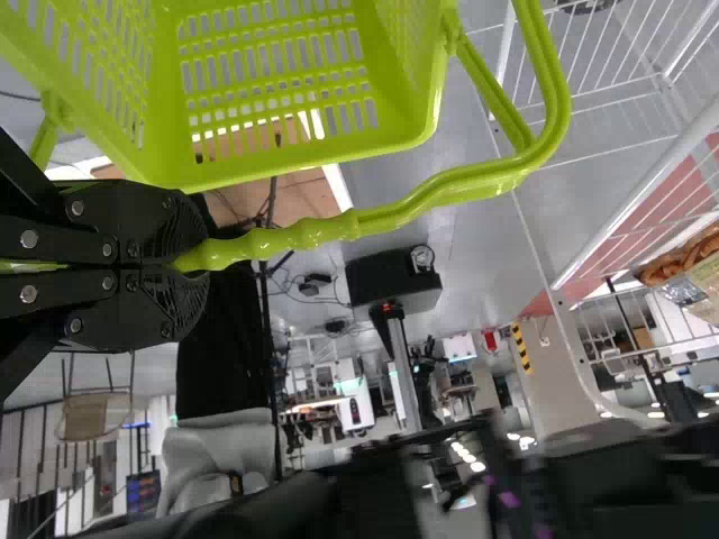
Need depth of the green basket at (270, 167) from the camera. (Unit: centimeters)
Answer:
37.1 cm
Could you work out the distance between the green basket at (270, 167) and the point at (384, 66) in centimeters?
Answer:
13.0 cm
Say how much deeper the point at (167, 122) sits than the point at (90, 204). (Unit: centimeters)
Answer:
21.8 cm
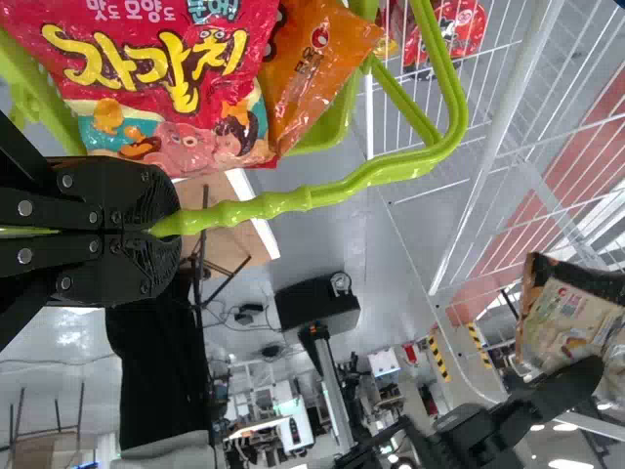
Need depth of the red bag at (147, 59) from the camera. (Unit: centimeters)
Answer:
22.3 cm
Could you work out the distance between the red bag at (147, 59) and the basket handle at (304, 198) in centimeters?
Answer:
12.6 cm
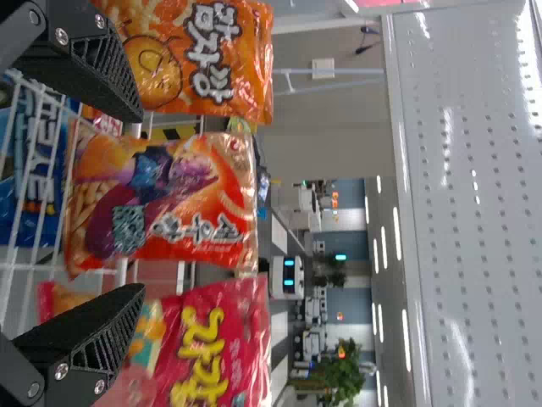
Need depth of the gold-and-red bag at (160, 198) from the camera. (Unit: centimeters)
Answer:
33.6 cm
Could you work out the distance between the point at (205, 205) and the gold-and-red bag at (160, 198) in centimeters?
Answer:
4.6 cm
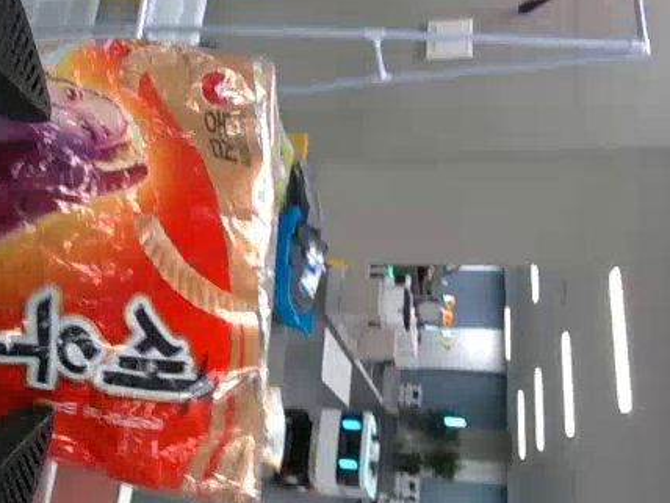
Need depth of the orange bag at (176, 408) from the camera. (Unit: centimeters)
Answer:
18.6 cm
Could you work out the distance between the orange bag at (176, 408) and the point at (362, 423) in centimeters?
Answer:
426.2 cm
